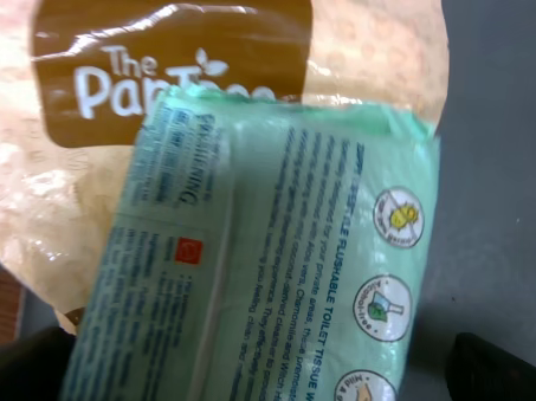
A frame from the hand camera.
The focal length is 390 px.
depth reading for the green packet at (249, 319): 3.0 inches
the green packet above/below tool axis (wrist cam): Up 0.8 inches
